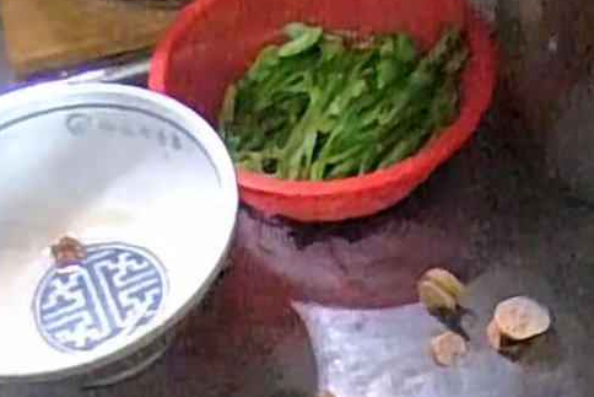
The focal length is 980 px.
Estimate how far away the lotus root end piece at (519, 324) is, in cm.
55.6
